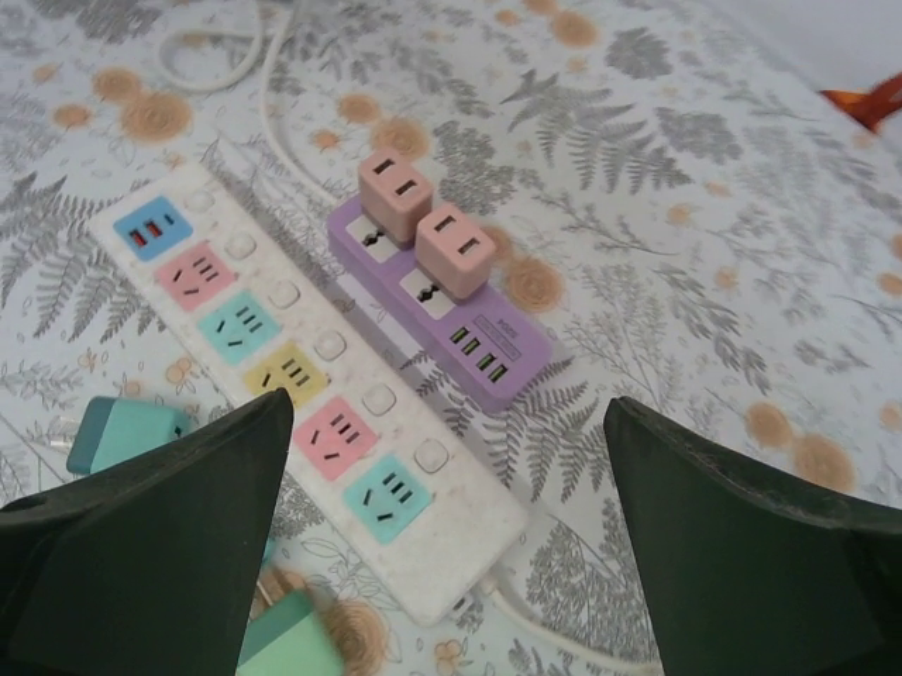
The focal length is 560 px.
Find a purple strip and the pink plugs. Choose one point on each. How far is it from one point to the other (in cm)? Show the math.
Purple strip: pixel (493, 352), depth ≈ 32.1 cm
Pink plugs: pixel (423, 224), depth ≈ 29.4 cm
Difference in the image plane ≈ 7.9 cm
Depth difference = 32.1 - 29.4 = 2.7 cm
Distance = √(difference in the image plane² + depth difference²) = √(7.9² + 2.7²) = 8.3 cm
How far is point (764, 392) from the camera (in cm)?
36.4
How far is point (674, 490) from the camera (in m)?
0.10
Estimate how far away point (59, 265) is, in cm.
34.3
